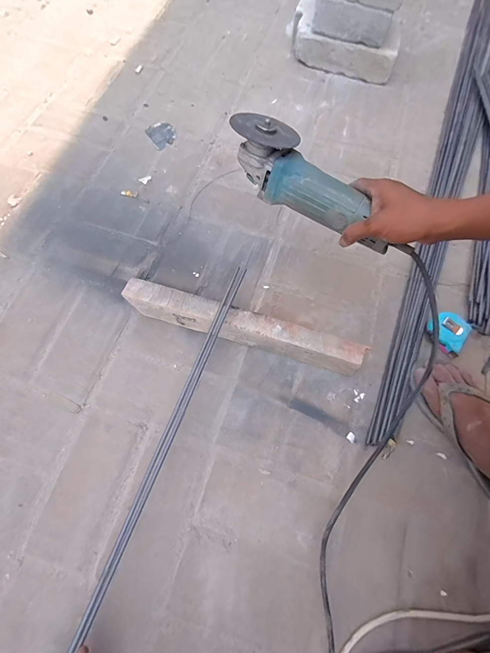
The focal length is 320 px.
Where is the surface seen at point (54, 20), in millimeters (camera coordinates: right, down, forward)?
(-566, -908, 937)

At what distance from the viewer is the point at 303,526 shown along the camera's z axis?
469 mm

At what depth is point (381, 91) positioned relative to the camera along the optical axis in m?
0.862

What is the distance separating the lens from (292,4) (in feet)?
3.314

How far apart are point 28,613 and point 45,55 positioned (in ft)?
4.009

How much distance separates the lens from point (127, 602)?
1.387 ft

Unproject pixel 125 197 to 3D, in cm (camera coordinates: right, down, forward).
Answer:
(-25.6, -27.7, 67.7)

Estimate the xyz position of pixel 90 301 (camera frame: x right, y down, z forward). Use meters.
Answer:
(-0.284, -0.045, 0.582)

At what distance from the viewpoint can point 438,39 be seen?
3.202 feet

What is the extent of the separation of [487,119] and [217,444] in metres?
1.018

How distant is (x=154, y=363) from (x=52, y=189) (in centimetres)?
45.8

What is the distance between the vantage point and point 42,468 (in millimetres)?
479

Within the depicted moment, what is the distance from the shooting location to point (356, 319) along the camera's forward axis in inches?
23.63

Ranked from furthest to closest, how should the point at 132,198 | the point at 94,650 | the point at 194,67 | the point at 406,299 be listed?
the point at 194,67 > the point at 132,198 > the point at 406,299 > the point at 94,650

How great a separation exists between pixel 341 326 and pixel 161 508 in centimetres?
42.7

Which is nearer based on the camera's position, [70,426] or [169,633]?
[169,633]

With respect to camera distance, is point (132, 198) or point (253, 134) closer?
point (253, 134)

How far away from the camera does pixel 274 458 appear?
50.2 centimetres

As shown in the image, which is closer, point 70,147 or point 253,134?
point 253,134

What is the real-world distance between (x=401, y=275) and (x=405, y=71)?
677 millimetres

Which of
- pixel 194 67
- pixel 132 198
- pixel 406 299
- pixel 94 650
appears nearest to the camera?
pixel 94 650

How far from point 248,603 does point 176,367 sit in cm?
35.7

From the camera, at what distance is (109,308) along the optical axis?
0.579 meters
